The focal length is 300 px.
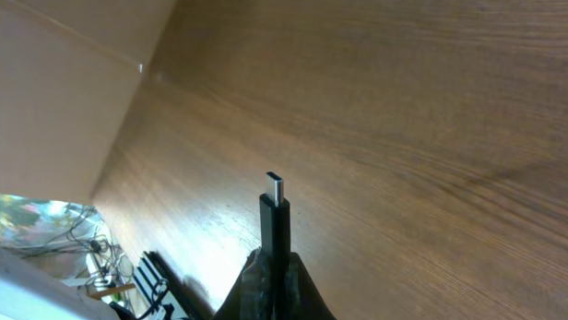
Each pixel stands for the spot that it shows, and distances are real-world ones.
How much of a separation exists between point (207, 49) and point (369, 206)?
493 millimetres

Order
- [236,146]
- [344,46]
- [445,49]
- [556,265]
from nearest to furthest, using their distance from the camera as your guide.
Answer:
[556,265]
[445,49]
[344,46]
[236,146]

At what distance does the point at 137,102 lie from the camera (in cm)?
77.6

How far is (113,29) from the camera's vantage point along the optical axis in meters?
0.696

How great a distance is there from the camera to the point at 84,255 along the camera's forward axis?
2.215 meters

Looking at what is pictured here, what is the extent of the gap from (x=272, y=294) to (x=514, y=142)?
0.313 m

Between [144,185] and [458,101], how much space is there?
613mm

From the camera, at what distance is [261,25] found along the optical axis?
0.559 m

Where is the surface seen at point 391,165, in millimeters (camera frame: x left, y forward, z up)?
(-127, 356, -7)

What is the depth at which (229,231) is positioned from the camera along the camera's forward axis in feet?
1.576

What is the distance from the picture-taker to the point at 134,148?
0.729 metres

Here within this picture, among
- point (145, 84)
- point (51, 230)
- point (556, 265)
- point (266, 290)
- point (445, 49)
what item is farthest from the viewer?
point (51, 230)

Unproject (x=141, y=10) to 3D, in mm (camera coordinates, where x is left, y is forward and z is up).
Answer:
(351, 725, 368)

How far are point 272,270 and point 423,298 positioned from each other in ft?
0.937

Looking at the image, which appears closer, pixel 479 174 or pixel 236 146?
pixel 479 174

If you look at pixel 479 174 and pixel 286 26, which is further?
pixel 286 26

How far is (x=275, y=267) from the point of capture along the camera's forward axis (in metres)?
0.086

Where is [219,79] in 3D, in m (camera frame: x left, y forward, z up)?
(0.128, 0.593, 0.160)

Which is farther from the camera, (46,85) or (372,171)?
(46,85)

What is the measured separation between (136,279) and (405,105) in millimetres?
544

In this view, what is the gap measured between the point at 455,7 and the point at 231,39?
0.403 metres

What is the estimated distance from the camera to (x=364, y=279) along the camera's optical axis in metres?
0.342

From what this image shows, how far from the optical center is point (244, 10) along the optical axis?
602 millimetres
